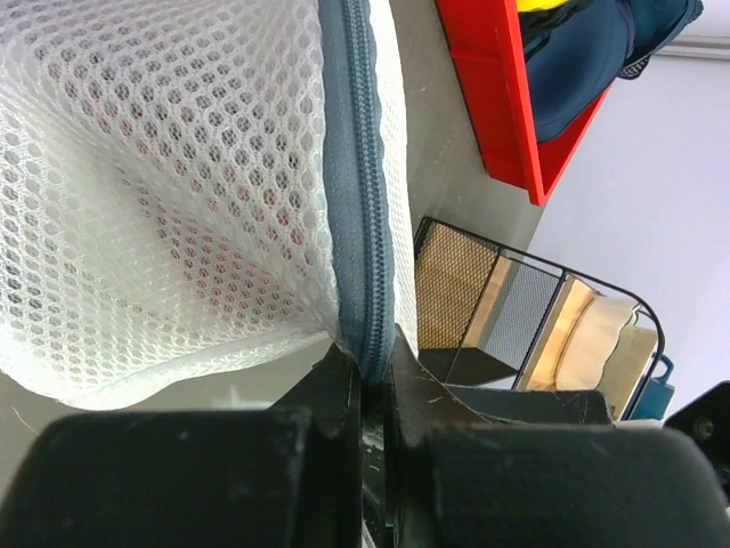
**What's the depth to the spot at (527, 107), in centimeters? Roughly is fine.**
Approximately 40 centimeters.

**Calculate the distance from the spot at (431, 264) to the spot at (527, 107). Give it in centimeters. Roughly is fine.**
Somewhere around 18 centimeters.

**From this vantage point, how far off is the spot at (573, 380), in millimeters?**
The spot at (573, 380) sits about 476 millimeters away.

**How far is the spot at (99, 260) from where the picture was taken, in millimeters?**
It's 158 millimeters away.

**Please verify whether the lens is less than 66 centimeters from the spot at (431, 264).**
yes

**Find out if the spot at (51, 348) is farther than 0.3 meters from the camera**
no

